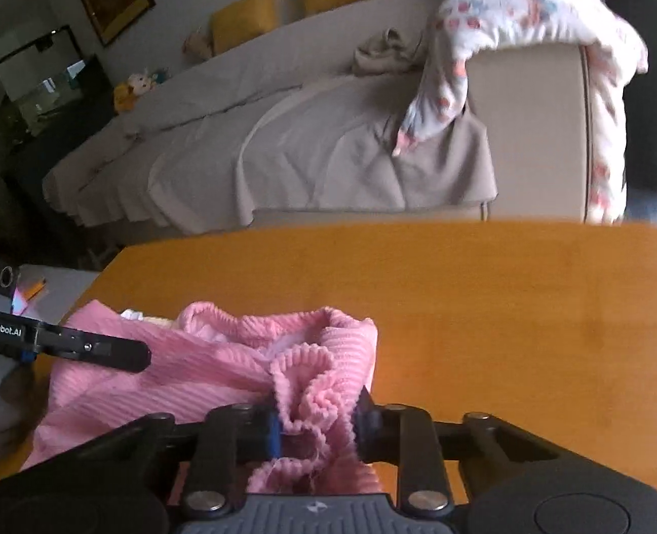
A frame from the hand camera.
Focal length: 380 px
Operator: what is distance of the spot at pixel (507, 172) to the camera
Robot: 65.9 centimetres.
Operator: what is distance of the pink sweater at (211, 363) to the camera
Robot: 14.8 centimetres.
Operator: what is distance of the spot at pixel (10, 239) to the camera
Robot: 189.8 centimetres.
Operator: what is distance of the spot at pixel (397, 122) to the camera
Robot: 73.6 centimetres.
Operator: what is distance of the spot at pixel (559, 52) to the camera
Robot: 46.0 centimetres.
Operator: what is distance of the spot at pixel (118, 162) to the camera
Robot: 173.2 centimetres.
